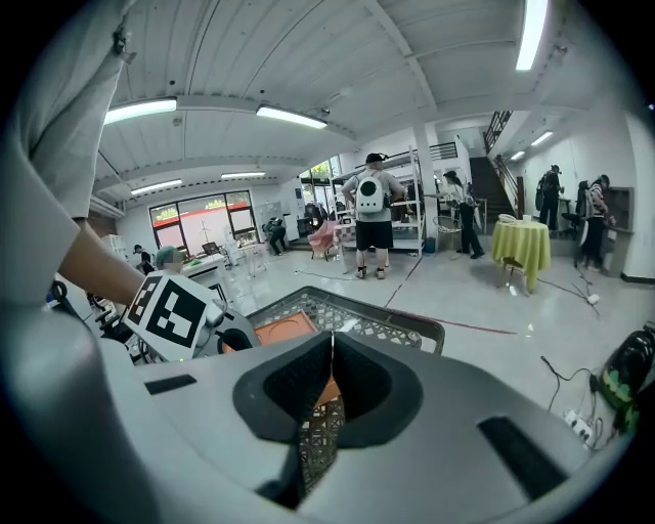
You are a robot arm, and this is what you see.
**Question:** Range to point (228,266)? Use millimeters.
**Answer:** 4724 mm

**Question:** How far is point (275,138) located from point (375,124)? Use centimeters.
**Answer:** 222.8 cm

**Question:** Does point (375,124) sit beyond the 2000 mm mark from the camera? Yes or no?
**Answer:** yes

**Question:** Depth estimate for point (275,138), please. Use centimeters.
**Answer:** 279.4 cm

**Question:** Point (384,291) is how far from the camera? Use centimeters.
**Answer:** 184.0 cm

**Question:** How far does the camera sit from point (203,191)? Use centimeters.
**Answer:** 397.6 cm

